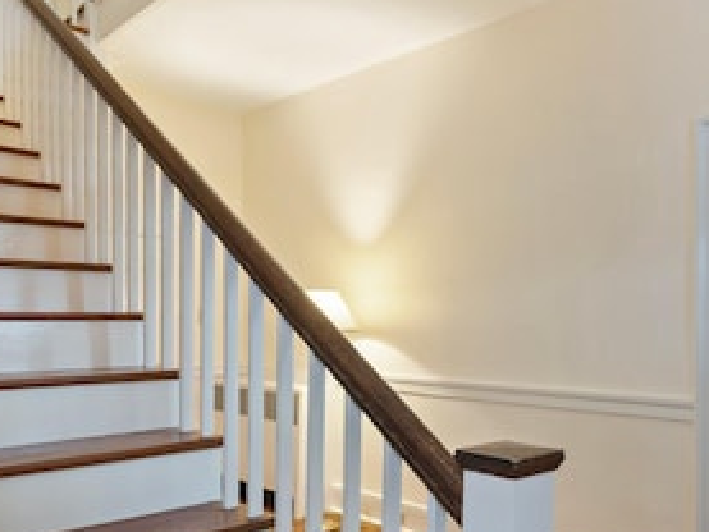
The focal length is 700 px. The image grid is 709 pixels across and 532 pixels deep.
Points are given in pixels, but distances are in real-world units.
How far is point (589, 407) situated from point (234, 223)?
5.88ft

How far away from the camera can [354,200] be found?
4.33 m

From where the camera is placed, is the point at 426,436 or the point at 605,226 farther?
the point at 605,226

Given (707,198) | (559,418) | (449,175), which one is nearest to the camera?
(707,198)

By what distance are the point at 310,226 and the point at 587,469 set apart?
247cm

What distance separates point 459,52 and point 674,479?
7.67 feet

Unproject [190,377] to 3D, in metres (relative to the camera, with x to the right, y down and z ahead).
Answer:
(-0.44, 0.33, 2.19)

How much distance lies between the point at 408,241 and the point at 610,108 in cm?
140

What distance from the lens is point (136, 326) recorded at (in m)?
2.56

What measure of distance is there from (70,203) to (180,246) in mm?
1107

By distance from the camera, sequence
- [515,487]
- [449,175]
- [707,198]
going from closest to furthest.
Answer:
[515,487] < [707,198] < [449,175]

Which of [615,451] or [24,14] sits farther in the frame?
[24,14]

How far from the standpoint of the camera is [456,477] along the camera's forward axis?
122 centimetres

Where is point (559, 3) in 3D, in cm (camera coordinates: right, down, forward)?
(93, -118, 315)

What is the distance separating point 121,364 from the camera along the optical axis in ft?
8.36

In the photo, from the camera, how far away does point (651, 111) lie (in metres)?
2.72

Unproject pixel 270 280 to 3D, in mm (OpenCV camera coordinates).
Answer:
(-170, 38, 1686)

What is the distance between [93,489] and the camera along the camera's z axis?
191 cm

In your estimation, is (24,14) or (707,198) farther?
(24,14)

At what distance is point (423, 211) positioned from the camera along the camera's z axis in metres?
3.83

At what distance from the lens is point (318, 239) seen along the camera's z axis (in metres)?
4.63

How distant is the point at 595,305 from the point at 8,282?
2116 millimetres

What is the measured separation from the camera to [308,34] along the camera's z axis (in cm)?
386
